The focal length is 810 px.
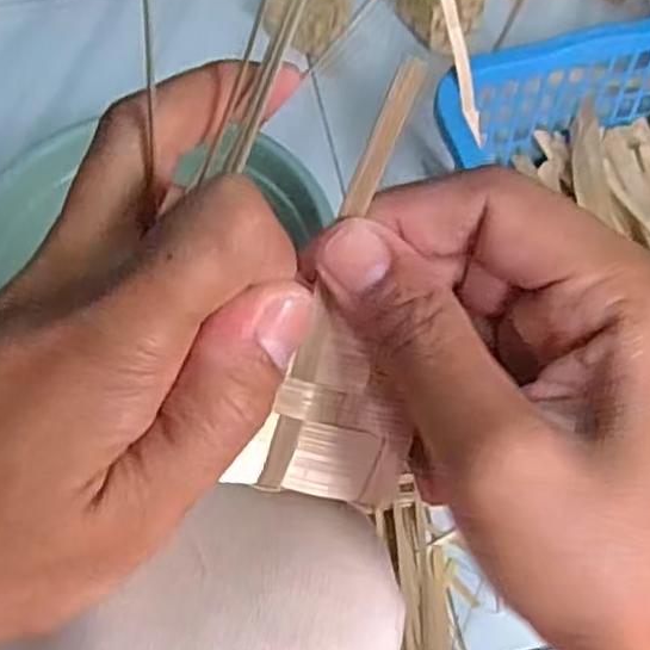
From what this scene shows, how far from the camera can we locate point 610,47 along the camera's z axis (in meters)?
0.72

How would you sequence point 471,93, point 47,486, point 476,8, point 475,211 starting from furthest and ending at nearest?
1. point 476,8
2. point 471,93
3. point 475,211
4. point 47,486

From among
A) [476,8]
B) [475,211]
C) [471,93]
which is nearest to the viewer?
[475,211]

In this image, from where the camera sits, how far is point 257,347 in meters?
0.18

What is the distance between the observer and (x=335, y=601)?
19.2cm

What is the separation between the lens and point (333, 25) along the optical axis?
34.24 inches

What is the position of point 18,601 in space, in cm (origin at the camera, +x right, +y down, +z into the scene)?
(-6.5, 5.9, 17.0)

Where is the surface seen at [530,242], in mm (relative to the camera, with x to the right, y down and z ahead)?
(45, -18, 178)

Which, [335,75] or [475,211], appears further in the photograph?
[335,75]

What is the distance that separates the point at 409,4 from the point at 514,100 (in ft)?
0.68

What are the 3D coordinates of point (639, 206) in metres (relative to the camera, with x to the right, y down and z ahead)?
(0.275, -0.103, 0.705)

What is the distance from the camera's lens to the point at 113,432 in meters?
0.17

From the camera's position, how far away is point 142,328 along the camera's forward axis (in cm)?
16.8

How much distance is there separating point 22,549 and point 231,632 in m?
0.05

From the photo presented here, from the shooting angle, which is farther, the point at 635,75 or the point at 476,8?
the point at 476,8

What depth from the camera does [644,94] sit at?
777 mm

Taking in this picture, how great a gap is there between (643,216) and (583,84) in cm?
14.0

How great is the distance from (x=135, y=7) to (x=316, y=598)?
86.7 centimetres

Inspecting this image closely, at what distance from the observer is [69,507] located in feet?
0.53

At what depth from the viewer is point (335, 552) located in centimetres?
19.9

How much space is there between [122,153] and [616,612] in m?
0.15

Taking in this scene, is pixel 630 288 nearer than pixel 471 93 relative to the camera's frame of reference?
Yes

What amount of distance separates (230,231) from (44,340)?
0.144ft
